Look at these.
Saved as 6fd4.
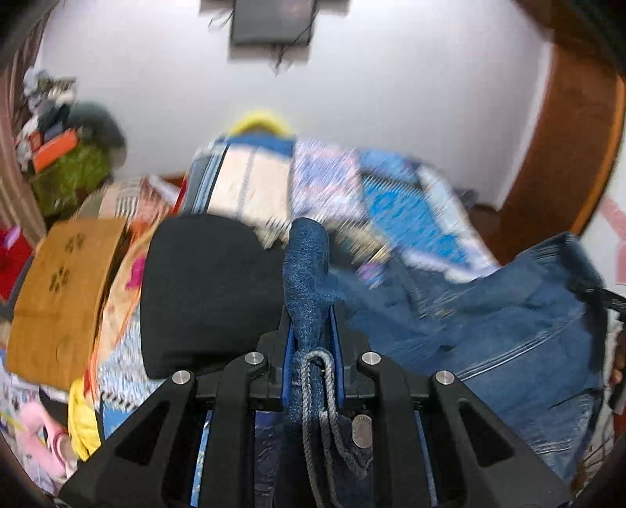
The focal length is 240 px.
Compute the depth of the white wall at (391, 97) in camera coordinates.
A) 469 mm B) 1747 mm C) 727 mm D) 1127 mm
D) 1127 mm
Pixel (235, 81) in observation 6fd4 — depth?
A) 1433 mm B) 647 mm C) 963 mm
C) 963 mm
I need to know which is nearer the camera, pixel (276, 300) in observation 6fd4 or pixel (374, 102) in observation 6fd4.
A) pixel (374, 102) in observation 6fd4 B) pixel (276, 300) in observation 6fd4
B) pixel (276, 300) in observation 6fd4
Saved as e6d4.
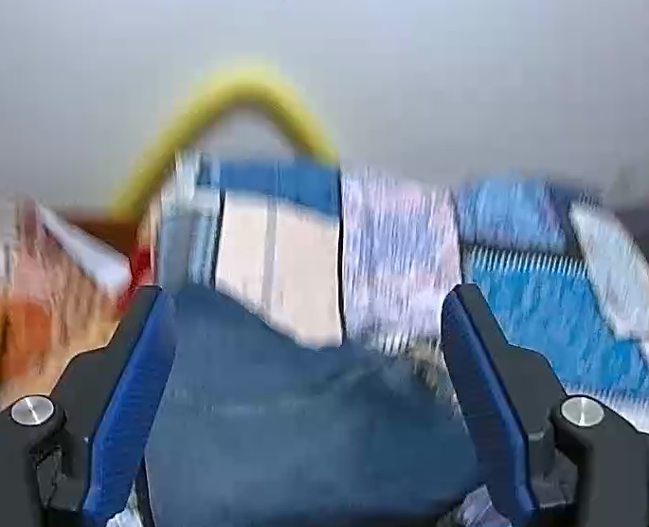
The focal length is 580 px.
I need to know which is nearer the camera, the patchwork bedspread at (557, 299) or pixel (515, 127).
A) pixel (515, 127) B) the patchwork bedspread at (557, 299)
B) the patchwork bedspread at (557, 299)
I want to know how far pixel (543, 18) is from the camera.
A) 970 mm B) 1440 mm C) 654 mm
B) 1440 mm
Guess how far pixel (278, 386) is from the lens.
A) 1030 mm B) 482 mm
B) 482 mm
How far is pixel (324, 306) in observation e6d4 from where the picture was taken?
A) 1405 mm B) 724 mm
B) 724 mm
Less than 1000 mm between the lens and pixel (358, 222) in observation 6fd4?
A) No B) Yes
B) Yes
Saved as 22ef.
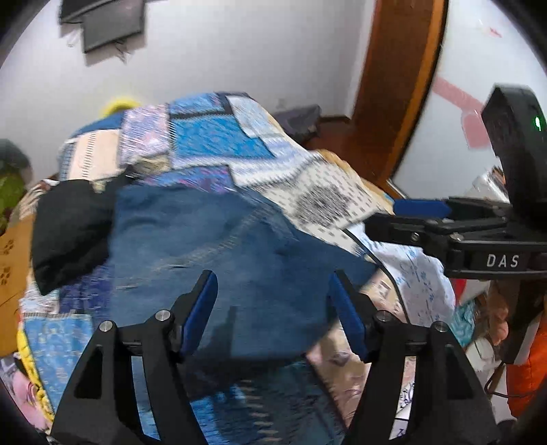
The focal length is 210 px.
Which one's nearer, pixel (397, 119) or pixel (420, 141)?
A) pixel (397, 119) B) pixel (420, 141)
B) pixel (420, 141)
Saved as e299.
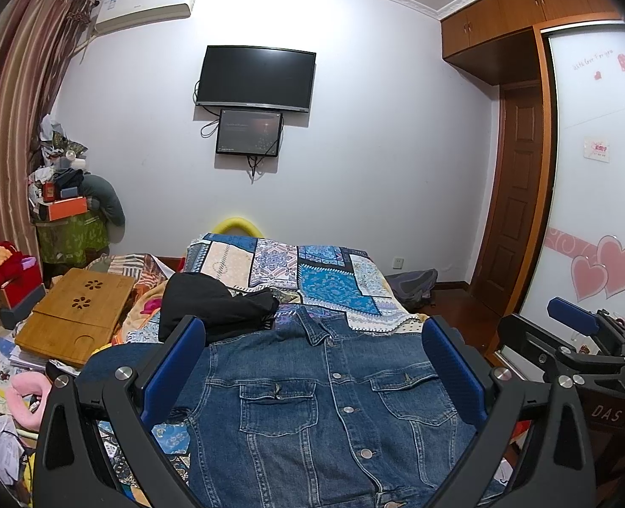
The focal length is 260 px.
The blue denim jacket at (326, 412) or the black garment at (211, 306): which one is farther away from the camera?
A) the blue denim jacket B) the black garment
B) the black garment
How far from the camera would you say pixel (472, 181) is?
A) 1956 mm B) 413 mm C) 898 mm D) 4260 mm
A) 1956 mm
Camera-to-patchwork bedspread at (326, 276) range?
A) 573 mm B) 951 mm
B) 951 mm
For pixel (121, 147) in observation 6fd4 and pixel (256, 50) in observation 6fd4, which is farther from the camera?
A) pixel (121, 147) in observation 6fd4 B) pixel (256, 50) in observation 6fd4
A) pixel (121, 147) in observation 6fd4
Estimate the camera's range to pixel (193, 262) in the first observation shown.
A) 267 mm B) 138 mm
A) 267 mm
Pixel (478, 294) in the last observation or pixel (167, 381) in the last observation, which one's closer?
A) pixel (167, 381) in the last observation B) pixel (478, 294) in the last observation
A) pixel (167, 381) in the last observation
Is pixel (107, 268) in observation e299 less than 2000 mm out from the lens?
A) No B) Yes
B) Yes
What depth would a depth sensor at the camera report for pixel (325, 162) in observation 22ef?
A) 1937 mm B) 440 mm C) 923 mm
B) 440 mm
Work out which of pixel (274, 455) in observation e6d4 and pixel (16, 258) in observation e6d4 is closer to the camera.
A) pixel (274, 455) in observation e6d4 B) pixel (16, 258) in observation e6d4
A) pixel (274, 455) in observation e6d4
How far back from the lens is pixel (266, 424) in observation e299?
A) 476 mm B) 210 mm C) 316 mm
C) 316 mm
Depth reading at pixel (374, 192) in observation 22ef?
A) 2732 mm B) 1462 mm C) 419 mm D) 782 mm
C) 419 mm
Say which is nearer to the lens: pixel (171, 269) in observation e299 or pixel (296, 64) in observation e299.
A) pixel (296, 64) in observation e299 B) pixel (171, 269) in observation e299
B) pixel (171, 269) in observation e299
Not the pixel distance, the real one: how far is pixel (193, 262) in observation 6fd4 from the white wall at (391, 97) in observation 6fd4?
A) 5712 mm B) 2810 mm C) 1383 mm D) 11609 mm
C) 1383 mm
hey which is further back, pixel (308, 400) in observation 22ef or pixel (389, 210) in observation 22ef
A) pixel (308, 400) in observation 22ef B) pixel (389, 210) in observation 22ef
B) pixel (389, 210) in observation 22ef
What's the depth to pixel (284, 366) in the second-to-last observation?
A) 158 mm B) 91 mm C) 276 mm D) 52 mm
A) 158 mm
